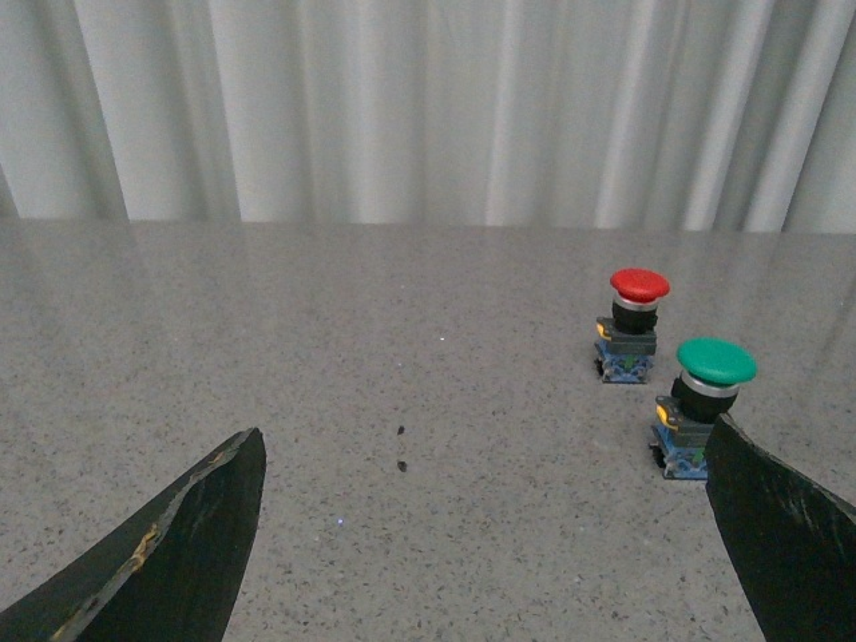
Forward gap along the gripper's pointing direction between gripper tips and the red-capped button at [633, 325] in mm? 236 millimeters
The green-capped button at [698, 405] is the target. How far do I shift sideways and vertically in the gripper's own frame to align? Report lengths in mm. right: 134 millimeters and down: 105 millimeters
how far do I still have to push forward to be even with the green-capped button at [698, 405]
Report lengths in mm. 143 millimeters
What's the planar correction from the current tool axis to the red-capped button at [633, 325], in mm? right: 131 millimeters and down: 109 millimeters
